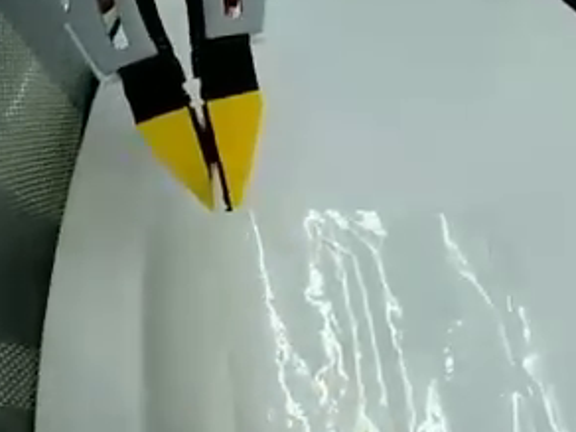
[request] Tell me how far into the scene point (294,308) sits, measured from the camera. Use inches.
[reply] 8.0
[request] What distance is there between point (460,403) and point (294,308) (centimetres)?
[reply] 10.3
